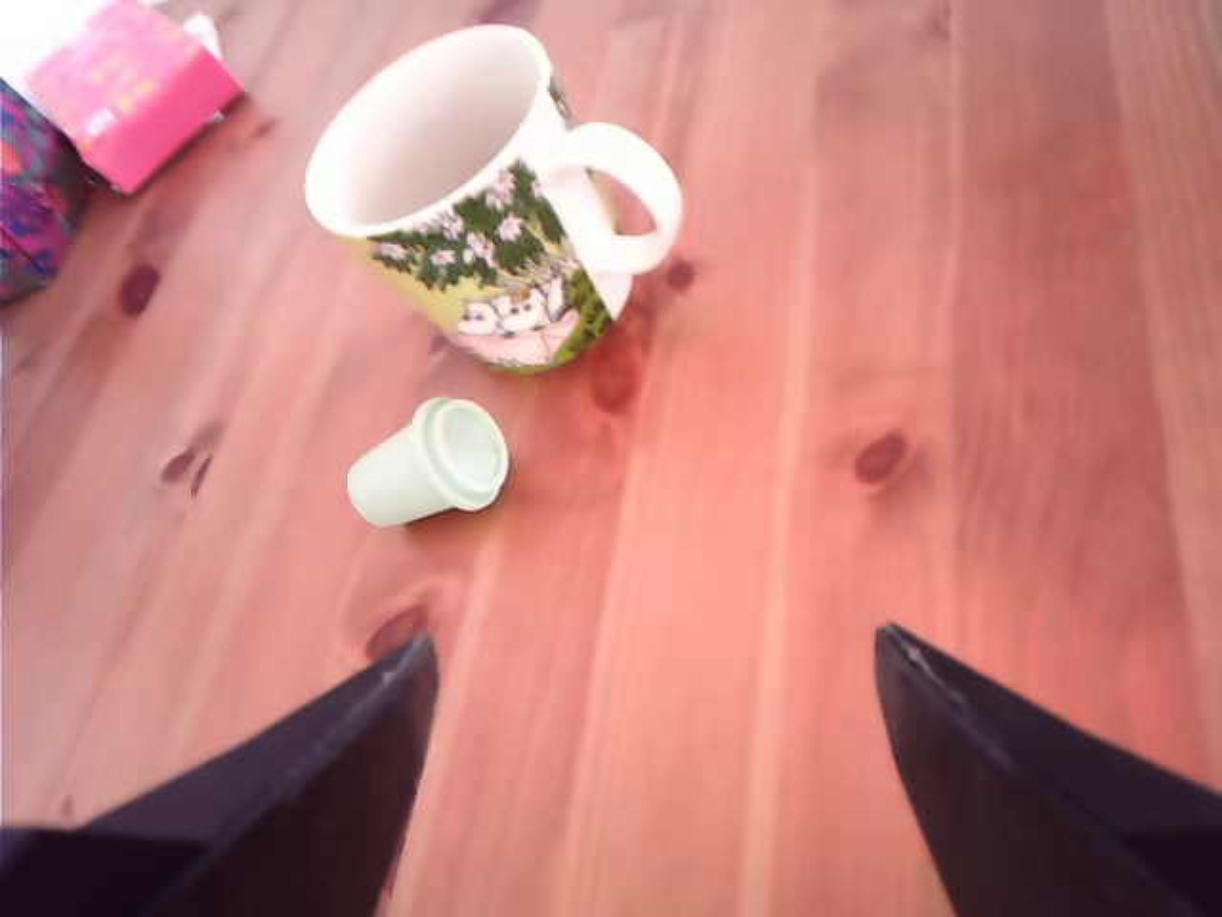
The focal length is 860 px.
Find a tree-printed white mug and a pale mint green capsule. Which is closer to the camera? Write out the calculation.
Tree-printed white mug: at (478, 193), depth ≈ 23.0 cm
Pale mint green capsule: at (426, 463), depth ≈ 25.6 cm
Depths: 23.0 < 25.6
Answer: tree-printed white mug
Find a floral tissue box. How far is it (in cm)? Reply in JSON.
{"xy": [29, 193], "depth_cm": 47.2}
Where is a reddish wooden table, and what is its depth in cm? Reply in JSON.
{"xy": [993, 287], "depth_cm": 24.2}
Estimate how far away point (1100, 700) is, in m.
0.18
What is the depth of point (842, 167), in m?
0.29
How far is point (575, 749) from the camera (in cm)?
22.5
